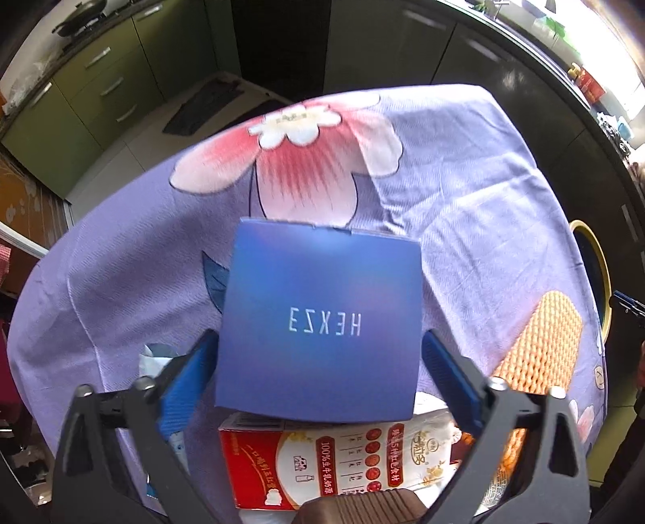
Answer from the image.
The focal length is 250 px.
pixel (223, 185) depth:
142 mm
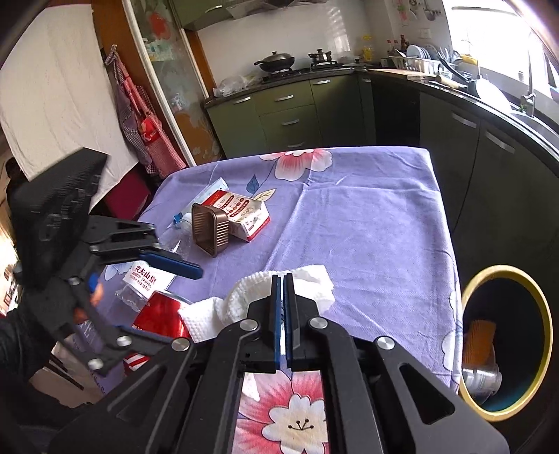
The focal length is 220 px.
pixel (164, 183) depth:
530 mm
